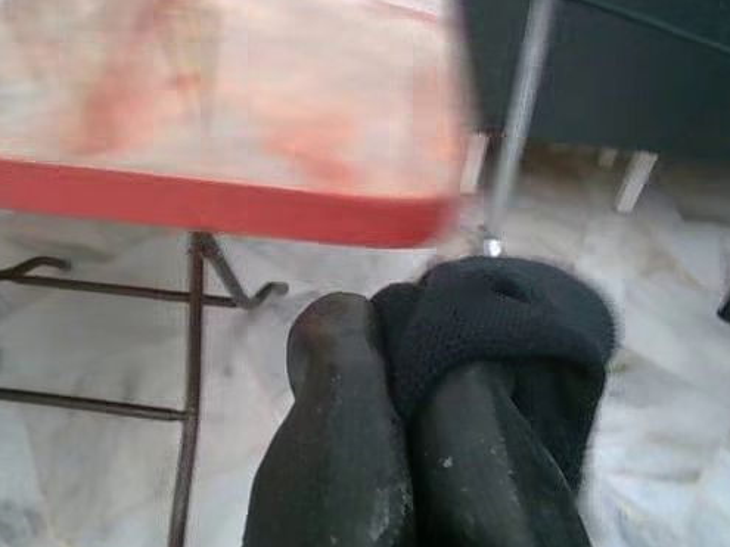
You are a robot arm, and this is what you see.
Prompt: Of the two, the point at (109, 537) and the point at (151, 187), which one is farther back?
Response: the point at (109, 537)

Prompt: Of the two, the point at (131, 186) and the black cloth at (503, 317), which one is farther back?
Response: the point at (131, 186)

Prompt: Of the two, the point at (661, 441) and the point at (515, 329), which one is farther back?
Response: the point at (661, 441)

